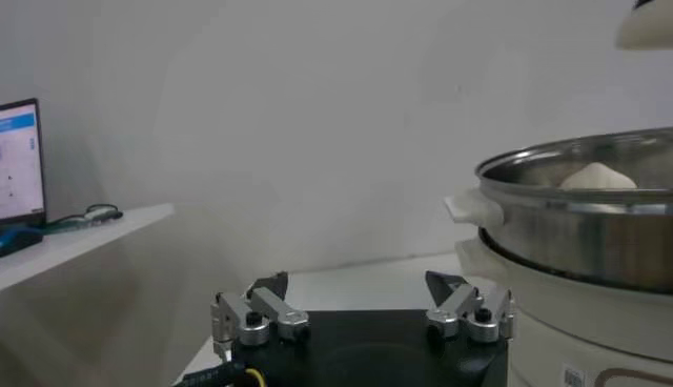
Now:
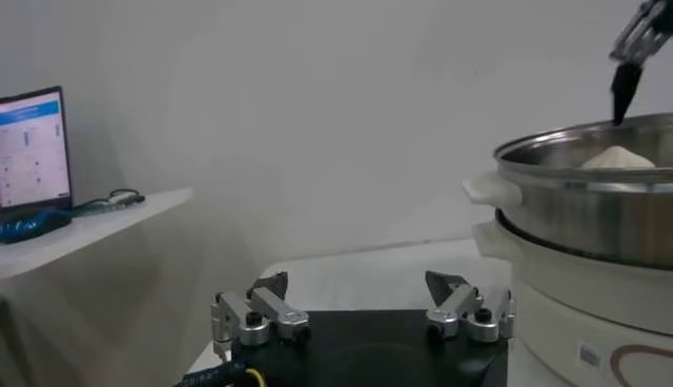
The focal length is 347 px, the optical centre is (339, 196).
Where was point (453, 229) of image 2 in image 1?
[439, 244]
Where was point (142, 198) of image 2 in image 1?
[120, 214]
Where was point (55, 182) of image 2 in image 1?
[28, 197]
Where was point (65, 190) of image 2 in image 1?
[39, 206]
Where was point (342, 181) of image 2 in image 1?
[327, 195]
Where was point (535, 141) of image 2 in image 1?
[517, 157]
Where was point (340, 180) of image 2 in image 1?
[325, 194]
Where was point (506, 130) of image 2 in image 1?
[490, 145]
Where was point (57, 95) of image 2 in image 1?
[32, 107]
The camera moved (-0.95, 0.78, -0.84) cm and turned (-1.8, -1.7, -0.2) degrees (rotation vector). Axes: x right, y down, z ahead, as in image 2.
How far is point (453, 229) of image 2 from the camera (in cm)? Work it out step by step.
Match in image 1: (439, 244)
Lens distortion: small
Without the rotation = (439, 244) rotated by (1.8, 1.7, 0.2) degrees = (450, 234)
Shift in y = 234 - 229 = 5 px, too small to triangulate
Estimated depth ≈ 72.2 cm
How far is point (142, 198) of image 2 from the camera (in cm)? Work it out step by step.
Match in image 1: (120, 214)
Lens distortion: small
Without the rotation = (120, 214) rotated by (1.8, 1.7, 0.2) degrees = (134, 202)
Shift in x = 134 - 142 = -8 px, too small to triangulate
Estimated depth ≈ 62.4 cm
